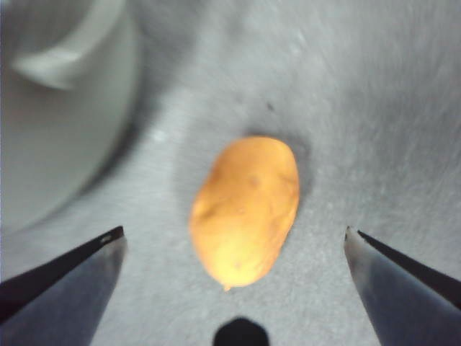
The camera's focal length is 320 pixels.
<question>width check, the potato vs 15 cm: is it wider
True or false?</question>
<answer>false</answer>
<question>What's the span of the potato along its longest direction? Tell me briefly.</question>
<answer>Roughly 9.2 cm at its longest.</answer>
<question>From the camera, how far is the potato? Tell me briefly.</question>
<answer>18.3 cm or so.</answer>
